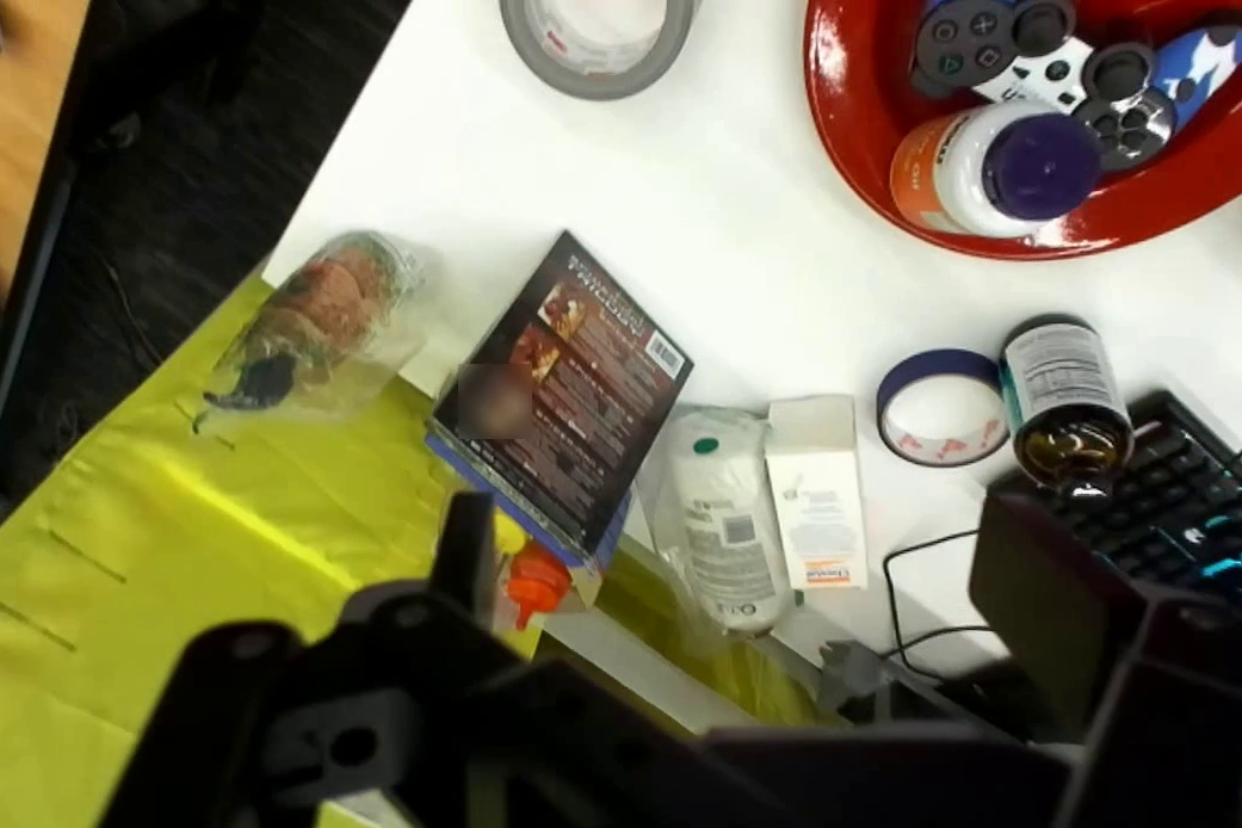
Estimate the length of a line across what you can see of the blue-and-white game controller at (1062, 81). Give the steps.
True size ≈ 13.8 cm
Edge pixels: (914, 60), (1205, 102)
Size in pixels = √((1205 − 914)² + (102 − 60)²) = 294 px
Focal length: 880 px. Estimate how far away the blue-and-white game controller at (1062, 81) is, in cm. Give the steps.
Depth = focal length × true size / size in pixels = 880 × 13.8 / 294 = 41.3 cm
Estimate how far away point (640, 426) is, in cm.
60.3
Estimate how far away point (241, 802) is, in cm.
8.2
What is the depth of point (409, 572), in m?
0.612
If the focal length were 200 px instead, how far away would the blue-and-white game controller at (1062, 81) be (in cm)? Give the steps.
Depth = focal length × true size / size in pixels = 200 × 13.8 / 294 = 9.4 cm
